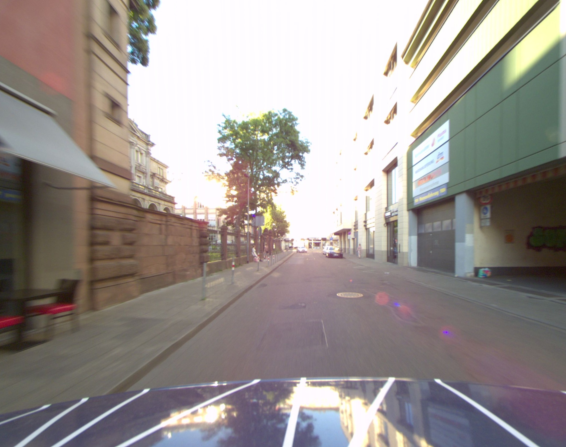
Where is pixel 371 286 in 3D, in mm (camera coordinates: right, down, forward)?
(3678, 2610, 10260)

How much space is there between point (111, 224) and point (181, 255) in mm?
3658

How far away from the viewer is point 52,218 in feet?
16.4

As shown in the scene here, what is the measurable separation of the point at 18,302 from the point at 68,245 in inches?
47.6

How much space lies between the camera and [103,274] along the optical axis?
6.05 m

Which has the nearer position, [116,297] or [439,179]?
[116,297]

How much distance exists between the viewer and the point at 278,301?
7.85 meters

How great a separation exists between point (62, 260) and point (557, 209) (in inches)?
703

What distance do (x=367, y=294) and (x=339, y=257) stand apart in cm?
2569

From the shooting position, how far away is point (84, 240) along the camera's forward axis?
5863 mm

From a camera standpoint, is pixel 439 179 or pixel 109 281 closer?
pixel 109 281

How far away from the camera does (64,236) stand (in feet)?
16.9

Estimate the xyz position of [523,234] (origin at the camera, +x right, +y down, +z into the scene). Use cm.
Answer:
(1119, 49, 1122)

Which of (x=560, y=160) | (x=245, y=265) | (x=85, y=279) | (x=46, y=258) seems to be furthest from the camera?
(x=245, y=265)

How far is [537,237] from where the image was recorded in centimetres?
1118

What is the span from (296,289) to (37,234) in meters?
7.44

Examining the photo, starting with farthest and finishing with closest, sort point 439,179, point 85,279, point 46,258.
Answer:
point 439,179
point 85,279
point 46,258

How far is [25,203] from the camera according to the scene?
462 centimetres

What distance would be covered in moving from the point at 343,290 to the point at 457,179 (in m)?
8.04

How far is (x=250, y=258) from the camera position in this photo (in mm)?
22115

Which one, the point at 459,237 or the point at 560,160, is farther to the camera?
the point at 459,237

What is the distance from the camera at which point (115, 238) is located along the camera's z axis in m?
6.68

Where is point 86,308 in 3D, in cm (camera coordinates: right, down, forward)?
(-409, 181, 571)
